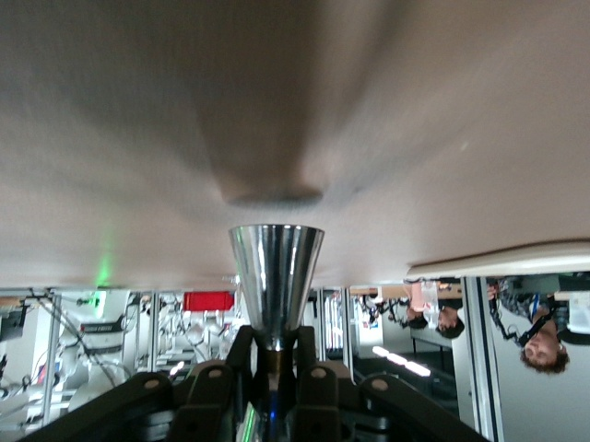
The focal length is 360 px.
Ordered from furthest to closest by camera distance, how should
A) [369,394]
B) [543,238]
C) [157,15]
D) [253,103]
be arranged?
1. [543,238]
2. [369,394]
3. [253,103]
4. [157,15]

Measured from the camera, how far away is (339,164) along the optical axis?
10.8 cm

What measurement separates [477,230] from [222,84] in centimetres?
22.0

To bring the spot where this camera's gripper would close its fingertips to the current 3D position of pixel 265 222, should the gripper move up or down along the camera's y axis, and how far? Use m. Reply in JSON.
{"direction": "up", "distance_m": 0.064}

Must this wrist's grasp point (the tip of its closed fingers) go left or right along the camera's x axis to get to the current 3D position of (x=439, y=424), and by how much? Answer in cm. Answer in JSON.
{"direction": "right", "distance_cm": 4.7}

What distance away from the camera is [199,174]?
114 millimetres

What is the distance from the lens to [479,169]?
4.55 inches

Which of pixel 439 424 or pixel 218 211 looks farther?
pixel 218 211

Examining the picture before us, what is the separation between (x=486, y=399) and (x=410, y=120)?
0.860m

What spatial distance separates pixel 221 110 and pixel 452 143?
60 mm

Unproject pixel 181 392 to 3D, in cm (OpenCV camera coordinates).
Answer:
(-3.8, 5.5, 11.5)

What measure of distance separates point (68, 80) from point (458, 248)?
32.7cm

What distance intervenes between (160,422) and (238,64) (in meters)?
0.103

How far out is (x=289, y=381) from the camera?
0.136 m

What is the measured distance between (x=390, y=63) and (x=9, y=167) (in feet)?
0.357

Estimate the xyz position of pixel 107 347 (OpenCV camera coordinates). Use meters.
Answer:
(-0.609, 0.393, 1.134)

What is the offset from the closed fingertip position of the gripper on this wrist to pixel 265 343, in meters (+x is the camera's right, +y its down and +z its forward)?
(-0.002, -0.017, -0.028)

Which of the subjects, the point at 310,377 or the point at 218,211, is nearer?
the point at 310,377

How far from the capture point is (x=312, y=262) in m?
0.141

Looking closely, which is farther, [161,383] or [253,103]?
[161,383]

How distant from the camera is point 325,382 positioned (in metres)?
0.113

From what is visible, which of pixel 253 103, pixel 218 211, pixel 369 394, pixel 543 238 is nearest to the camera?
pixel 253 103

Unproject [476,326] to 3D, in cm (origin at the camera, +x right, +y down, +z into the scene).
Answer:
(38.5, 21.9, 76.6)

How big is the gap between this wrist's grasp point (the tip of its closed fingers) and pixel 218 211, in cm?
7.3

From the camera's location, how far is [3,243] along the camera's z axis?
235 mm

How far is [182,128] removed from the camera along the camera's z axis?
0.084m

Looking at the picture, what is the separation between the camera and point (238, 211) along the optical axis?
0.543ft
